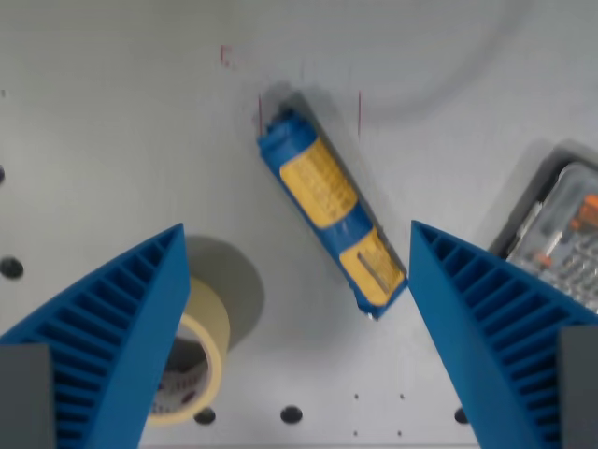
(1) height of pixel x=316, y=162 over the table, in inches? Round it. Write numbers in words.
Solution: one inch
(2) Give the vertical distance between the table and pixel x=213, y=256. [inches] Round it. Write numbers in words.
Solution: zero inches
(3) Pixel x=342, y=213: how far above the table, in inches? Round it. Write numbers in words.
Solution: one inch
